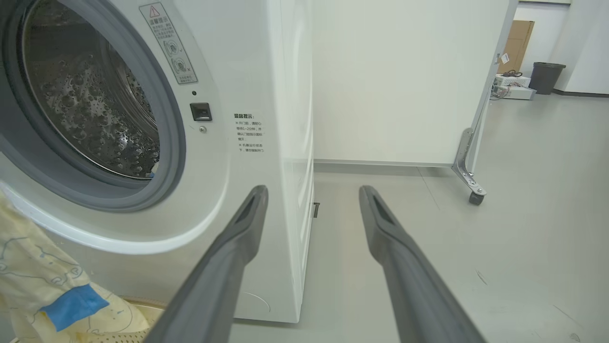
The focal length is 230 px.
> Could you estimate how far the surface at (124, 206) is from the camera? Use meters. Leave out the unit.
0.341
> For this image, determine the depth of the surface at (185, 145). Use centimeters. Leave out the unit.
27.8
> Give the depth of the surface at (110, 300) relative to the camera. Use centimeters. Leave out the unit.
29.9
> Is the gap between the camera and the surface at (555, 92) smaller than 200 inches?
Yep.
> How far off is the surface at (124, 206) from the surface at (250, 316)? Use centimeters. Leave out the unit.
30.5
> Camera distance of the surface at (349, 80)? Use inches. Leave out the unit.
31.3
